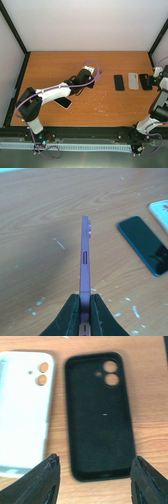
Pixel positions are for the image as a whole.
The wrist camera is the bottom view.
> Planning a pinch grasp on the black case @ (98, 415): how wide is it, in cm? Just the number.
7.7
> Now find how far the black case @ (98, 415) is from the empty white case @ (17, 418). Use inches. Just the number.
4.0
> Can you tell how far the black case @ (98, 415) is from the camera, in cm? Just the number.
19.2
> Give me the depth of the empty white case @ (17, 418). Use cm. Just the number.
19.2
